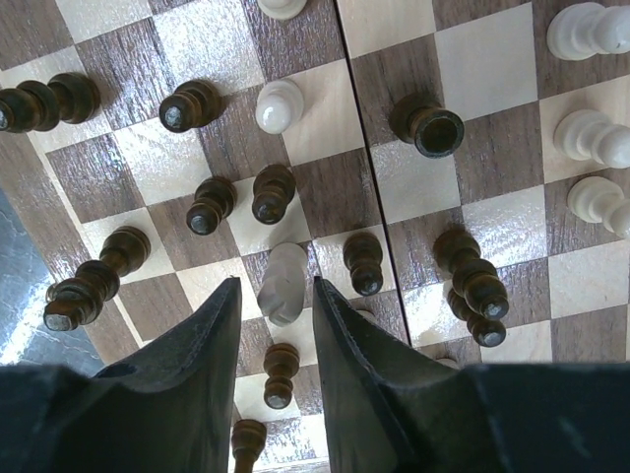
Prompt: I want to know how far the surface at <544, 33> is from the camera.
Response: approx. 14.0 centimetres

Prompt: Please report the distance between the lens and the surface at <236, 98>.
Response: approx. 14.6 centimetres

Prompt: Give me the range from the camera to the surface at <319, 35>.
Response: approx. 13.8 centimetres

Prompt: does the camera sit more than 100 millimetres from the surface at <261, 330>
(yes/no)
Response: yes

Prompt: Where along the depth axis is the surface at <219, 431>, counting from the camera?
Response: approx. 8.6 centimetres

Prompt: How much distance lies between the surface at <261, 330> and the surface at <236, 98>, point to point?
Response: approx. 9.9 centimetres

